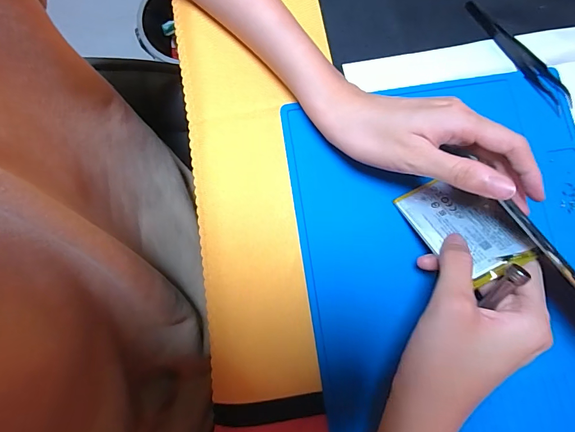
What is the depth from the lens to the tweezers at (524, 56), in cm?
30.1
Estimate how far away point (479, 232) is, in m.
0.252
